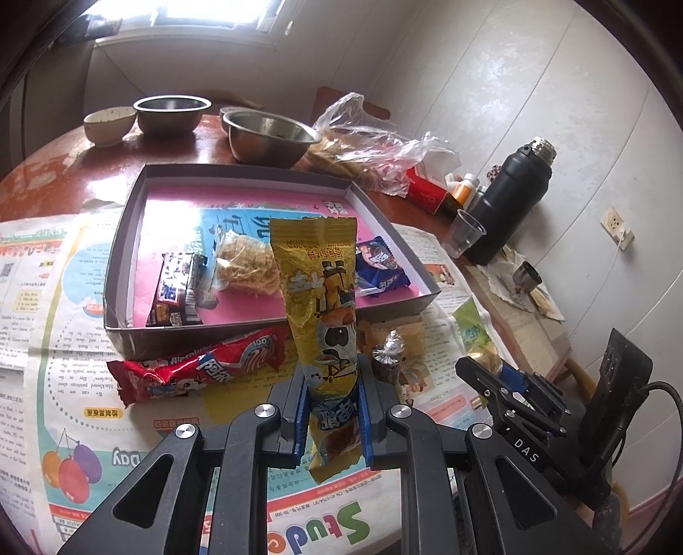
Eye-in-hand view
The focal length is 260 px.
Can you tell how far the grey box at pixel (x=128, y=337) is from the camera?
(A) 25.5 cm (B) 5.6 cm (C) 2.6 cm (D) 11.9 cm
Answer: (D)
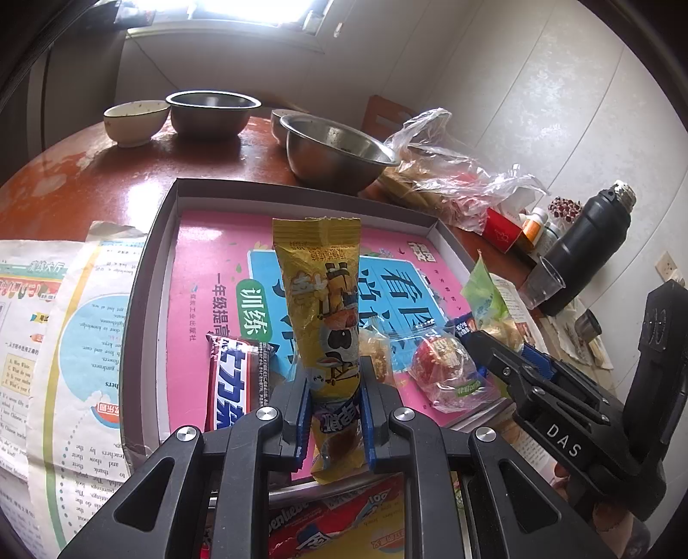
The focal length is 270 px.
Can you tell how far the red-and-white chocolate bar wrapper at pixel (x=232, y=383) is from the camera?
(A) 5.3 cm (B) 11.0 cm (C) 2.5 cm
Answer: (B)
